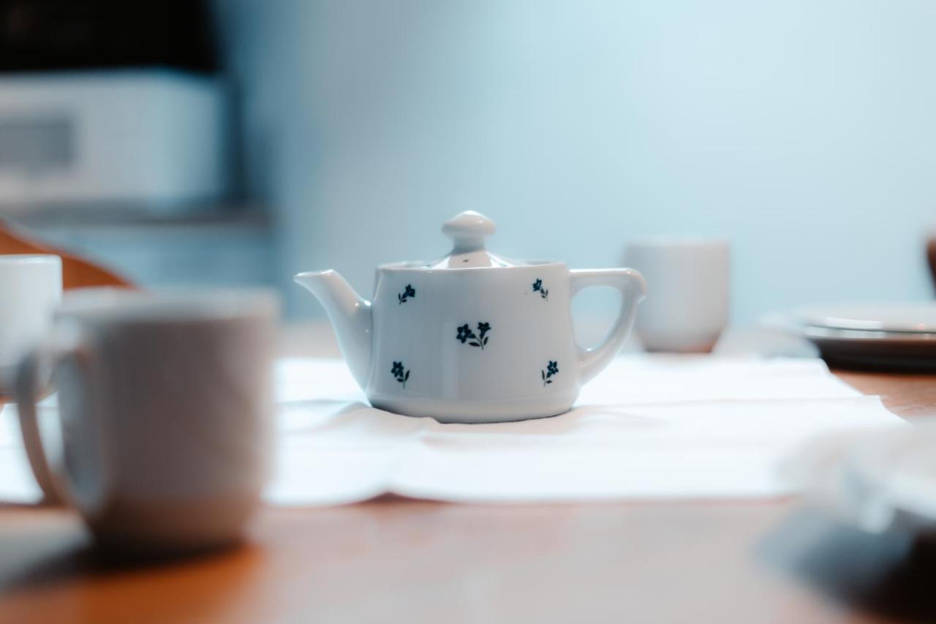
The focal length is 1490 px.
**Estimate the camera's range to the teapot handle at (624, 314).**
875 mm

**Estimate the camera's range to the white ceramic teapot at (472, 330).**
801 mm

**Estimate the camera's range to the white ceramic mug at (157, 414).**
592 mm

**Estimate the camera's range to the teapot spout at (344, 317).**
857 mm

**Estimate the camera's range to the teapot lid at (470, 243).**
846 mm

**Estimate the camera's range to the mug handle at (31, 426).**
600 mm

